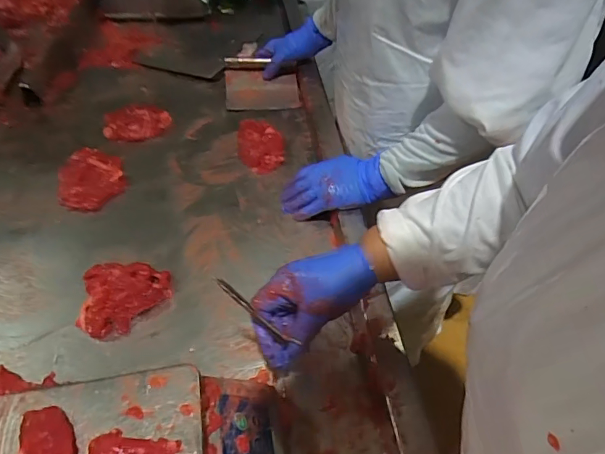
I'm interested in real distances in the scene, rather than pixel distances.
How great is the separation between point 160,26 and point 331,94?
0.60 metres

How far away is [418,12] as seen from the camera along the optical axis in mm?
548

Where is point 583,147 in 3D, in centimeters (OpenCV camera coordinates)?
(15.6, -4.4, 25.4)

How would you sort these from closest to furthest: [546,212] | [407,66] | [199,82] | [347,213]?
[546,212] < [407,66] < [347,213] < [199,82]

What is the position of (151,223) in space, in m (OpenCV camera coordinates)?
(-0.233, -0.005, 0.705)

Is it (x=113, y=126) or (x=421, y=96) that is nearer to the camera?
(x=421, y=96)

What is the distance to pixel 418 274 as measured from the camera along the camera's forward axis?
1.494 ft

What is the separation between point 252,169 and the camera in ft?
2.54

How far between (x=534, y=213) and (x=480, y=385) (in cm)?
10.9

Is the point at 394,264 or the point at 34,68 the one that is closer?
the point at 394,264

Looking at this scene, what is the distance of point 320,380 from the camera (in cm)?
55.1

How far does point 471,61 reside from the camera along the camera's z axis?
49.1cm

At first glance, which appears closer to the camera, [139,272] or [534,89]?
[534,89]

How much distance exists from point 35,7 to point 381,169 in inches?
41.74

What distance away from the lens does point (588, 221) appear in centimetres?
23.1

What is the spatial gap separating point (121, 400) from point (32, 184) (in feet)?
1.74

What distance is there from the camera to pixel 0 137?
859 mm

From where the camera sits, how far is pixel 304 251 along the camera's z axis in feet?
2.24

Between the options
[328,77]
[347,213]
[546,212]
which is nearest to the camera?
[546,212]

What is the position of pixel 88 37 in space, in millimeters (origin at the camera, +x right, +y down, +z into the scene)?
(-475, -420, 1015)

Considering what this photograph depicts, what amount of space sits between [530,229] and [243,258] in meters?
0.46

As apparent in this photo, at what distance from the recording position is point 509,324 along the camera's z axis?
252mm

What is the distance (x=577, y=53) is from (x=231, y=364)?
0.52 meters
